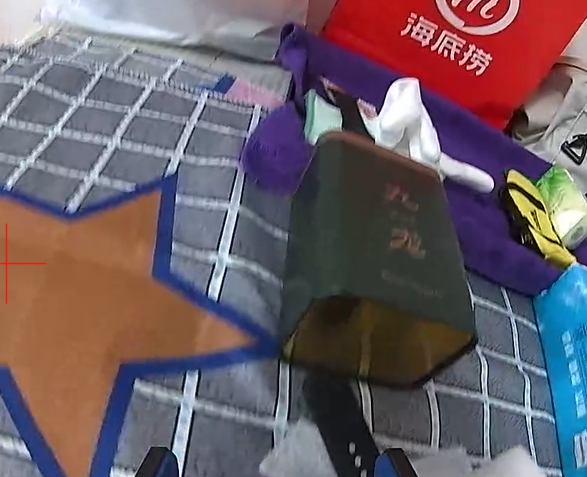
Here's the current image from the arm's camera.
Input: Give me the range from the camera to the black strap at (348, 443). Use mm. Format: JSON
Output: {"result_mm": 175}
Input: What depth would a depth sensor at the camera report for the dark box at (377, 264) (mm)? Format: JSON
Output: {"result_mm": 179}
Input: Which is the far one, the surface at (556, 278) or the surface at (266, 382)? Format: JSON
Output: {"result": "surface at (556, 278)"}
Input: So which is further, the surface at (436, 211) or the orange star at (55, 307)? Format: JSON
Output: {"result": "surface at (436, 211)"}
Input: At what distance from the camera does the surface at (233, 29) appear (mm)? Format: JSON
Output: {"result_mm": 360}
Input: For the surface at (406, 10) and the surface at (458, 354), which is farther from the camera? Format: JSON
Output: {"result": "surface at (406, 10)"}
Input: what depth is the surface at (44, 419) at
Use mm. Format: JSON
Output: {"result_mm": 143}
